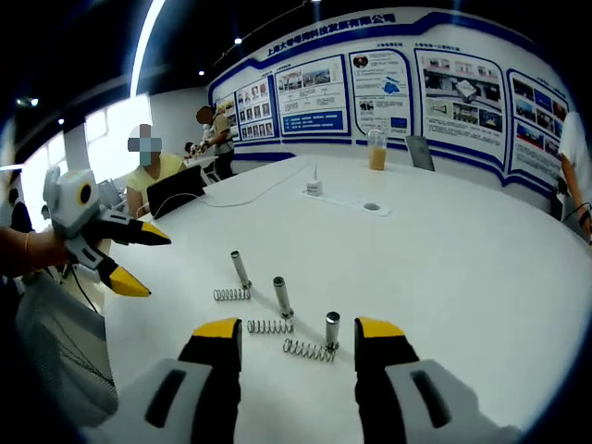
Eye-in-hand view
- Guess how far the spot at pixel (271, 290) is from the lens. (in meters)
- 0.253 m
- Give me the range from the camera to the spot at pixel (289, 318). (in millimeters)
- 211 mm
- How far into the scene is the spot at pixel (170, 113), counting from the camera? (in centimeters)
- 320.9 cm
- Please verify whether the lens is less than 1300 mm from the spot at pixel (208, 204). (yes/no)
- yes
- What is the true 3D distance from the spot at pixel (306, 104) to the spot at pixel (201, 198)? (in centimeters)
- 227.0 cm
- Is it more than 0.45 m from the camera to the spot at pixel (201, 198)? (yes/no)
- yes
